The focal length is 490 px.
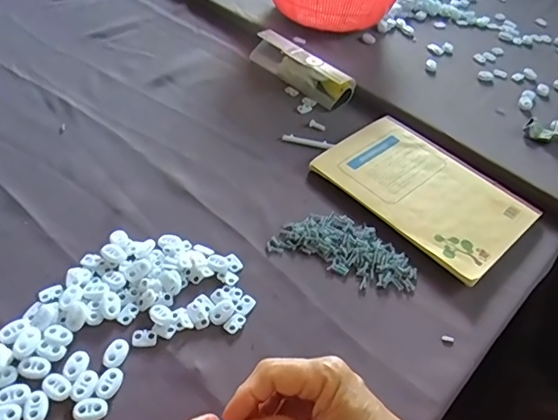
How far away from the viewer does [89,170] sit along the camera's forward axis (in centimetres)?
51.2

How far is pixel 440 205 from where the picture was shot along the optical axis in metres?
0.507

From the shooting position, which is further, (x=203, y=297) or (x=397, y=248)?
(x=397, y=248)

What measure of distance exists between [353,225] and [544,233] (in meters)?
0.209

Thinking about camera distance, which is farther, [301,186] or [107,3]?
[107,3]

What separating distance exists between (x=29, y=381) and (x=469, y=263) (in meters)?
0.382

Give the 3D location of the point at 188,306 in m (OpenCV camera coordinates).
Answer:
(-0.076, 0.080, 0.407)

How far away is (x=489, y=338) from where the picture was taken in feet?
1.379

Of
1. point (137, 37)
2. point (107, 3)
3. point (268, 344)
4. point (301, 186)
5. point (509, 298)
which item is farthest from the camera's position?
point (107, 3)

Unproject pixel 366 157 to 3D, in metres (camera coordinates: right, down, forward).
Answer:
(0.098, -0.058, 0.546)

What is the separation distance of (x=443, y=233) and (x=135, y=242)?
0.968 ft

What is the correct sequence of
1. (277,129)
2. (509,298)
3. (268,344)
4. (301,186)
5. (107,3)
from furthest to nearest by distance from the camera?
(107,3), (277,129), (301,186), (509,298), (268,344)

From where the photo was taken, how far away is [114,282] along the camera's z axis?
16.28 inches

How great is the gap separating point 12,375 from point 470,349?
35.8 centimetres

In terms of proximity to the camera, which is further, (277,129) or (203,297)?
(277,129)

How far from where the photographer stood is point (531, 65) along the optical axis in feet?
2.387

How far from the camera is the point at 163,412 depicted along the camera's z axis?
0.347 meters

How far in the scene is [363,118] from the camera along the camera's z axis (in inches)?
24.69

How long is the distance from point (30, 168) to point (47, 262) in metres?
0.131

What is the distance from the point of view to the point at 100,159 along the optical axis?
0.526 metres

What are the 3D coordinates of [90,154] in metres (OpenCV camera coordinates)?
(-0.204, -0.060, 0.530)

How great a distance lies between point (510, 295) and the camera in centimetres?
46.0

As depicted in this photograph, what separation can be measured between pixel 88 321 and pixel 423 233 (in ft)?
1.035
